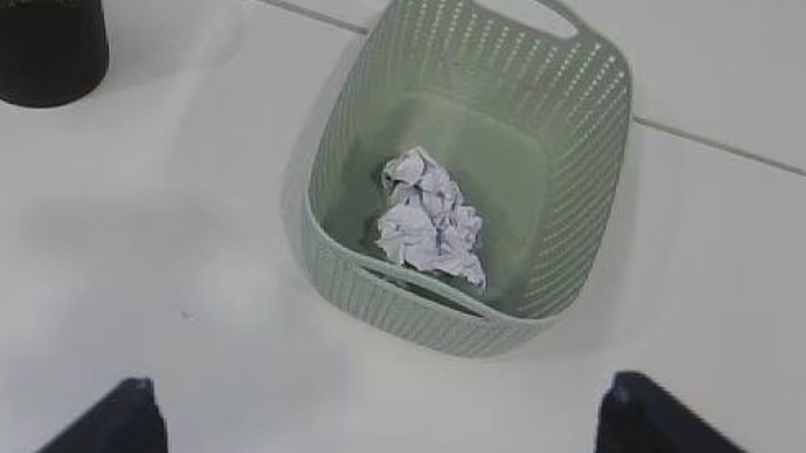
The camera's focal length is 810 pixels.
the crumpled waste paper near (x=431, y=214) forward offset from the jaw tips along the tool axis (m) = 0.319
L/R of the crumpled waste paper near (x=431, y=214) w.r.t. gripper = right
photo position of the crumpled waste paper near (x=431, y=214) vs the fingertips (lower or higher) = higher
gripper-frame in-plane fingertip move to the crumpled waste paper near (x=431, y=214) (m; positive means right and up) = 0.036, -0.109
